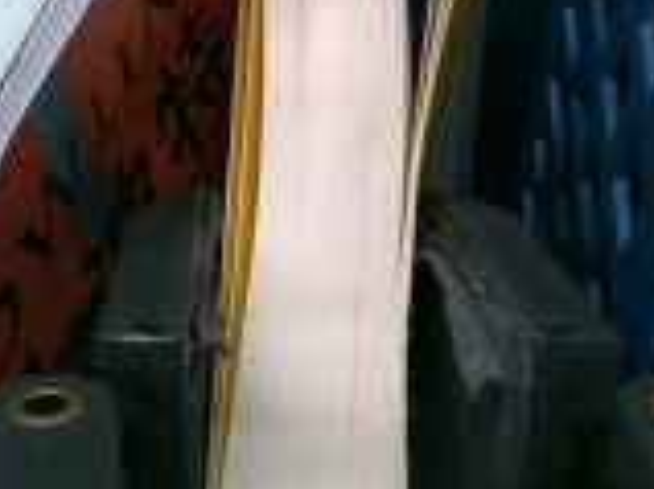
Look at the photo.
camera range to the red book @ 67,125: 8.7 cm.
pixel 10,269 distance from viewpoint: 7.7 cm.
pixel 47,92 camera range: 8.1 cm.
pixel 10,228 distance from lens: 7.9 cm.
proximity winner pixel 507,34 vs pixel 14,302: Pixel 14,302.
